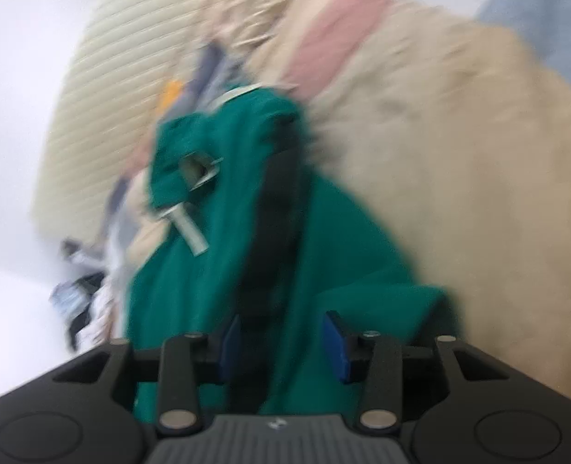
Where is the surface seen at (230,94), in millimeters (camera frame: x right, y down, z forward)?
(-80, -200, 465)

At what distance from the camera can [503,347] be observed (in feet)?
0.442

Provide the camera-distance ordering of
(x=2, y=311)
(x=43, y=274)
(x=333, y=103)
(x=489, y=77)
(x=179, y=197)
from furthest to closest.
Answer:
(x=43, y=274) → (x=2, y=311) → (x=179, y=197) → (x=333, y=103) → (x=489, y=77)

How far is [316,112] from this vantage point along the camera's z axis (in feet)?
1.262

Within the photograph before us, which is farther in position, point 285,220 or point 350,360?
point 285,220

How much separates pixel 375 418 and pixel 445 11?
0.324 metres

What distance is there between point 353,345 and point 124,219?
990mm

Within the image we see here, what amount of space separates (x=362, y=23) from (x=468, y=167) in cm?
29.3

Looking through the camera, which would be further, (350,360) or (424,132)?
(424,132)

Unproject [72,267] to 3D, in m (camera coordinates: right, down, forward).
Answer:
(-1.063, 0.172, 1.464)

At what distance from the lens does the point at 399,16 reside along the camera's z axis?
30.0cm

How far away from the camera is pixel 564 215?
122mm

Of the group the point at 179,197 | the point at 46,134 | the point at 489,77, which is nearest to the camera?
the point at 489,77

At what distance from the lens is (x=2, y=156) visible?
41.35 inches

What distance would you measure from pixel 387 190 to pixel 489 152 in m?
0.091

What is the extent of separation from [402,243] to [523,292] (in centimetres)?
9.2

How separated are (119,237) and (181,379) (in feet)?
3.415

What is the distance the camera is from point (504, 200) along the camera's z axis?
15.4cm

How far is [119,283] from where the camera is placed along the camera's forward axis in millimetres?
963

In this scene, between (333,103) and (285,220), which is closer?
(285,220)

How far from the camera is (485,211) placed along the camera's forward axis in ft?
0.537

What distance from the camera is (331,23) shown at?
0.430m

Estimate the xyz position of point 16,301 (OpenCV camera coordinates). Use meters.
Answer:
(-1.364, 0.343, 1.309)
